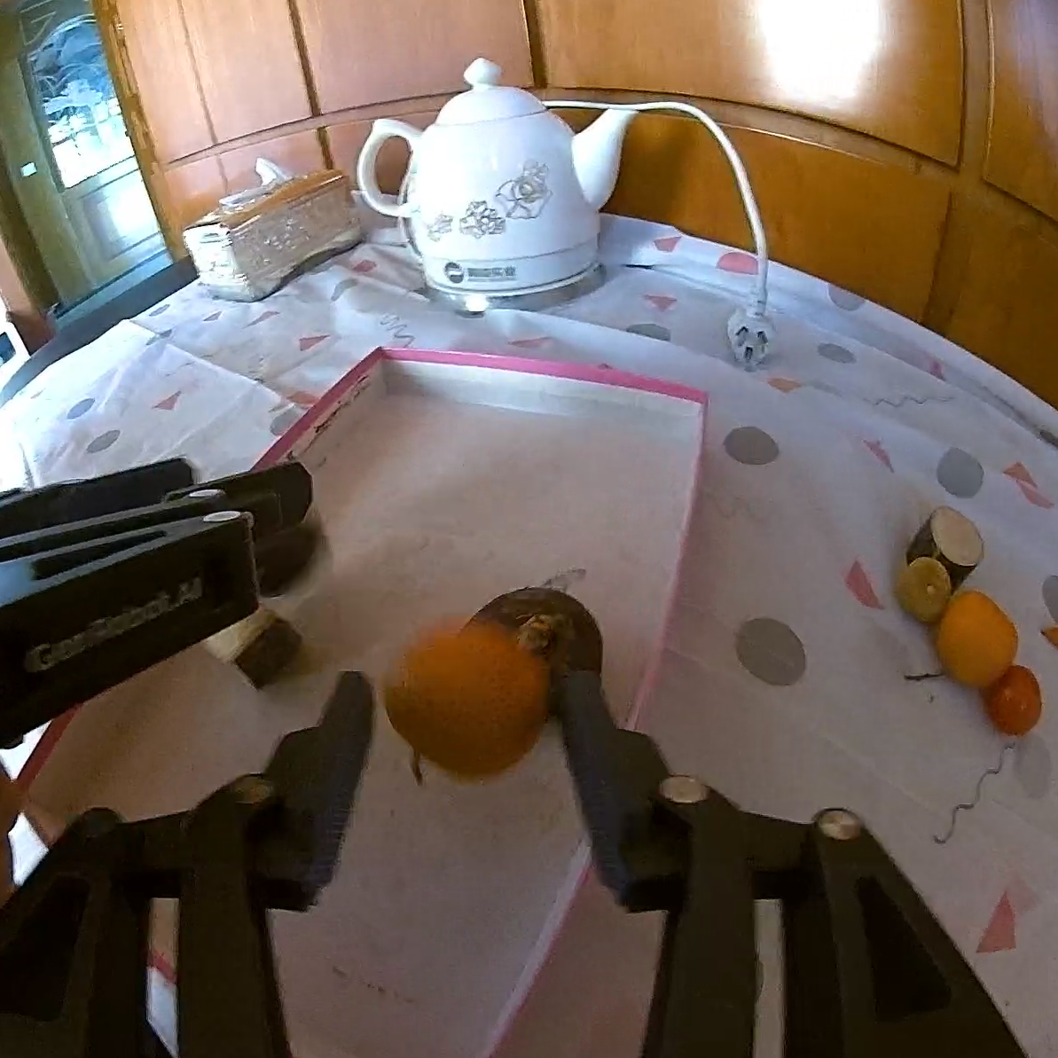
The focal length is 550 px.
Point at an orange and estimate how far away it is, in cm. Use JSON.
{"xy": [465, 698], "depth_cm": 10.6}
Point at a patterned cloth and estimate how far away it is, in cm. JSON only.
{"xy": [908, 427], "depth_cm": 23.7}
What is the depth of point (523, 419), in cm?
28.0
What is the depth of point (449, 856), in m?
0.15
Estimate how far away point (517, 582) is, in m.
0.21
